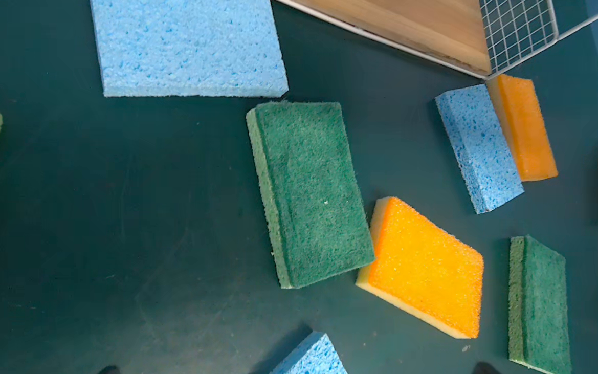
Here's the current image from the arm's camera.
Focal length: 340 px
Question: I'm trying to figure out if pixel column 336, row 214 or pixel column 406, row 170 is closer to the camera. Which?
Answer: Pixel column 336, row 214.

Question: How far is pixel column 285, row 260 from where the picture was taken? Report lengths in inches.
Answer: Approximately 8.5 in.

Question: Pixel column 72, row 29 — depth? Report lengths in inches.
Answer: Approximately 7.6 in.

